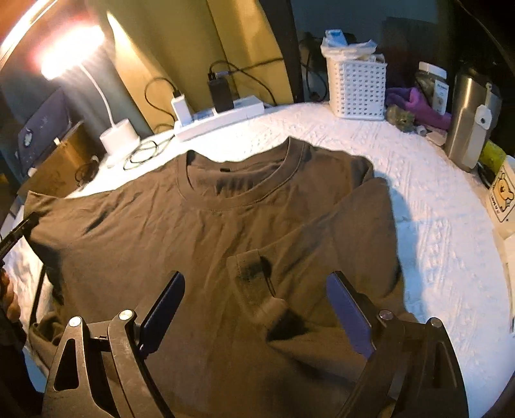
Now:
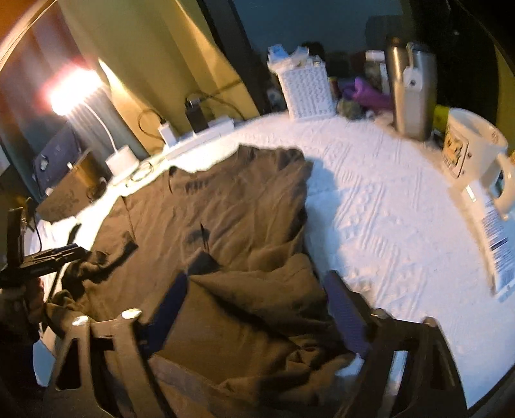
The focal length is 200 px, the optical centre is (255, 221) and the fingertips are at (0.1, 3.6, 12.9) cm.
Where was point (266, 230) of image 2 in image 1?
[358, 272]
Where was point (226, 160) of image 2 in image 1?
[267, 154]
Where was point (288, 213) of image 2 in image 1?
[386, 252]
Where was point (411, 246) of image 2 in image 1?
[470, 291]
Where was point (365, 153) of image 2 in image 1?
[428, 177]
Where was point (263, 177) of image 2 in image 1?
[330, 190]
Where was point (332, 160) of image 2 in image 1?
[399, 180]
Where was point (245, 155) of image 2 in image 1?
[299, 153]
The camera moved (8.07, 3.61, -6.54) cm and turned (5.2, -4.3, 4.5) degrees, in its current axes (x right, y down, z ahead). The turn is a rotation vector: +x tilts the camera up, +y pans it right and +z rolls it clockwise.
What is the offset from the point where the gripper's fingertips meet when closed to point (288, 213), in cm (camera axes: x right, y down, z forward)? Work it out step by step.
Same point in image 1: (386, 252)
Lens distortion: too large to triangulate
Estimated depth ≈ 18.3 cm
Right of the camera = (x - centre x) * depth / focal length = (288 - 255) * 18.3 / 200 = 3.0 cm
Down from the camera = (y - centre y) * depth / focal length = (213 - 221) * 18.3 / 200 = -0.7 cm
From the fingertips = (right, down, depth) - fingertips = (3.0, -0.7, 18.3) - (0.1, 3.6, 12.9) = (2.9, -4.3, 5.4) cm
Would closing now pinch that exact spot? no
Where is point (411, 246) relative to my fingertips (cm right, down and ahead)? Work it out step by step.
Same point in image 1: (470, 291)
Lens distortion: too large to triangulate
Estimated depth ≈ 13.7 cm
Right of the camera ≈ 13.8 cm
Down from the camera ≈ 2.2 cm
From the fingertips = (right, down, depth) - fingertips = (13.8, 2.2, 13.7) - (0.1, 3.6, 12.9) = (13.7, -1.4, 0.8) cm
Would closing now pinch that exact spot? no
